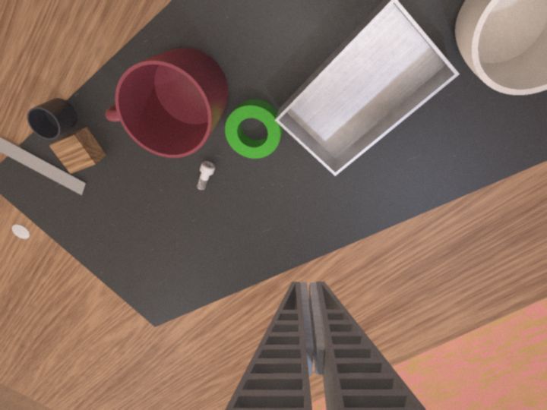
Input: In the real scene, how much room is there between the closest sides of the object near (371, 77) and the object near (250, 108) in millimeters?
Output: 4
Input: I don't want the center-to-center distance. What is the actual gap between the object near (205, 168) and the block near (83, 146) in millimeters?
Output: 114
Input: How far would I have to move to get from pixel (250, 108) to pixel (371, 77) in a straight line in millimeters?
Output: 118
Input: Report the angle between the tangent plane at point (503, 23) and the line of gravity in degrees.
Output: 90
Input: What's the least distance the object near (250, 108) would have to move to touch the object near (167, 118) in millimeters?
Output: 7
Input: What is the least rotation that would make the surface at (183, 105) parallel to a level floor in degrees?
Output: 0
